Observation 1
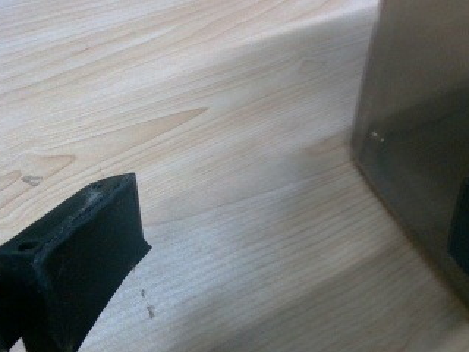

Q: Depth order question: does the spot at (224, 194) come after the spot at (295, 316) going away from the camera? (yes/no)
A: yes
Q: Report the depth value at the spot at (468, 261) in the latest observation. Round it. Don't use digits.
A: eight centimetres
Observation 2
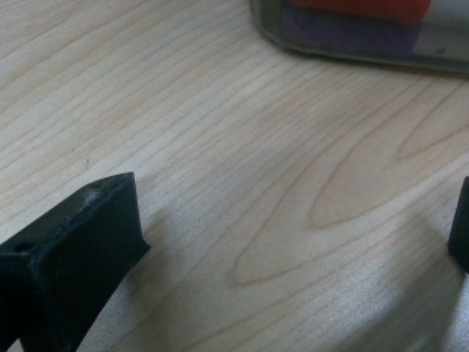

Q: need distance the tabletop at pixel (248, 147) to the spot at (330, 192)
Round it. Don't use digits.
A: three centimetres
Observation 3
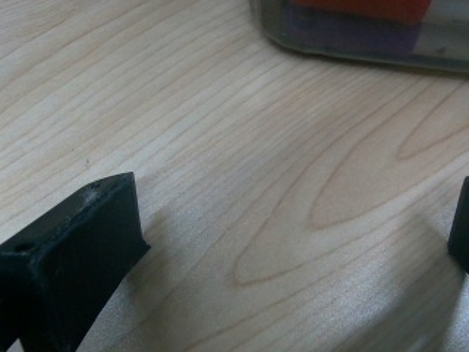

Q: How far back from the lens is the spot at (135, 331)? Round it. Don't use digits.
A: nine centimetres
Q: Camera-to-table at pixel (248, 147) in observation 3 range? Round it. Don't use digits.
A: eleven centimetres
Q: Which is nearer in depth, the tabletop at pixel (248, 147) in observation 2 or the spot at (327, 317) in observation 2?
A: the spot at (327, 317) in observation 2
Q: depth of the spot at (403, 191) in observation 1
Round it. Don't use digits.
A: fourteen centimetres
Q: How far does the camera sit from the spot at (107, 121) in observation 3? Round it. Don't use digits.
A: twelve centimetres
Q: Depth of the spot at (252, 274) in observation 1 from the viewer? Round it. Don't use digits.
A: thirteen centimetres
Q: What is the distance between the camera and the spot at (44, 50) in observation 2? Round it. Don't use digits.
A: fourteen centimetres
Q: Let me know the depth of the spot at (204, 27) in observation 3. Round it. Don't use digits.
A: fourteen centimetres
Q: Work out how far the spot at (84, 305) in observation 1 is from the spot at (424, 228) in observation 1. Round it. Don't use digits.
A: thirteen centimetres
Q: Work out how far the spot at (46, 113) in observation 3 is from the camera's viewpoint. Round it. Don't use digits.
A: twelve centimetres
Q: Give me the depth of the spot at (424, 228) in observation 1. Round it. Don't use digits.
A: thirteen centimetres
